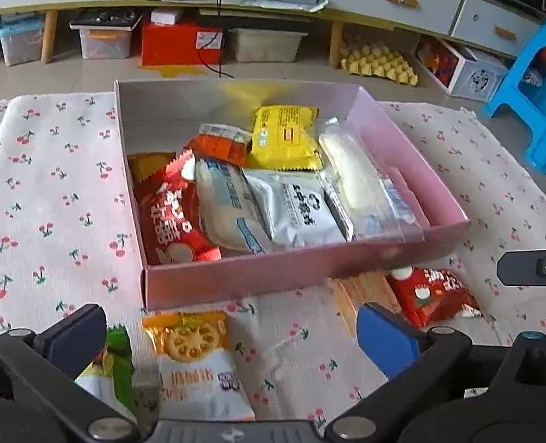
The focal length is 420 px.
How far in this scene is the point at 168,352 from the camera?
20.9 centimetres

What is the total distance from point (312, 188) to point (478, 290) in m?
0.165

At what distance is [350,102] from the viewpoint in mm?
422

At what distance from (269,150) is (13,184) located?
0.210 meters

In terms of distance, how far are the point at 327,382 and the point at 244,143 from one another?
0.200 metres

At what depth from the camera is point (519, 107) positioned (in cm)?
119.3

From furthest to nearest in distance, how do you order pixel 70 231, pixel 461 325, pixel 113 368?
pixel 461 325 → pixel 70 231 → pixel 113 368

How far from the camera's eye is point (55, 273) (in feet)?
0.782

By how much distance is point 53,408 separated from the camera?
0.061 metres

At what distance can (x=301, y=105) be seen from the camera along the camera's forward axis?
0.405 meters

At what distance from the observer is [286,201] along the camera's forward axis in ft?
0.985

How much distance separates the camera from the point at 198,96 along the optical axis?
356 millimetres

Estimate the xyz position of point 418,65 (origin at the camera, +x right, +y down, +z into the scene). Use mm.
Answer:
(578, -598, 1459)

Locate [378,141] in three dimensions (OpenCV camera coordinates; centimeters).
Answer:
(10.7, -7.9, 39.9)

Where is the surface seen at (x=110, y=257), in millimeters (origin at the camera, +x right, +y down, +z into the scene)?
(-106, 24, 257)

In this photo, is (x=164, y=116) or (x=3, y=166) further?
(x=164, y=116)

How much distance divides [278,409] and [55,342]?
15.4cm

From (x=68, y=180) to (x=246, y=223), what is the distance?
0.480 ft

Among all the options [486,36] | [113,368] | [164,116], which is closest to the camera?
[113,368]

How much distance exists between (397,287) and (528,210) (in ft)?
0.777

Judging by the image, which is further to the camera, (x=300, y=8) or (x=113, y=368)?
(x=300, y=8)

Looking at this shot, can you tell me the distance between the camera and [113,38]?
3.234ft

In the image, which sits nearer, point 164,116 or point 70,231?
point 70,231
